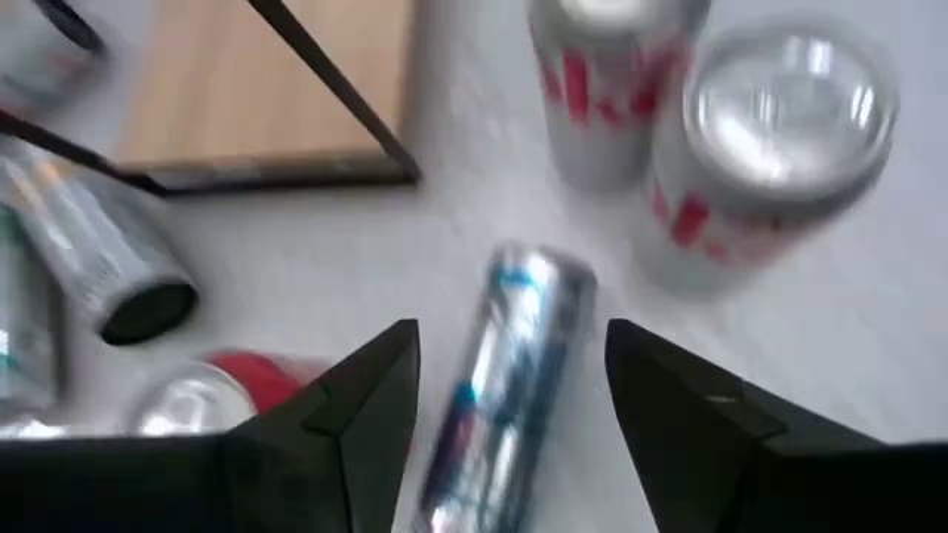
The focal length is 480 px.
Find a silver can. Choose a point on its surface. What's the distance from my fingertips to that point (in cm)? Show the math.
Where the fingertips would meet: at (516, 347), depth ≈ 10.9 cm
Silver can: at (775, 133), depth ≈ 13.4 cm
Ahead = object depth − fingertip depth = 13.4 − 10.9 = 2.5 cm
Right of the fingertips ≈ 7.6 cm
Down from the fingertips ≈ -5.6 cm
Straight-line distance = √(ahead² + right² + down²) = √(2.5² + 7.6² + (-5.6)²) = 9.8 cm
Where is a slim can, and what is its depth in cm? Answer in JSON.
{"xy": [51, 45], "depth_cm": 35.9}
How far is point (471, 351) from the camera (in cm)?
21.9
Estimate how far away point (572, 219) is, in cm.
26.9
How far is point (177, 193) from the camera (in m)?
0.34
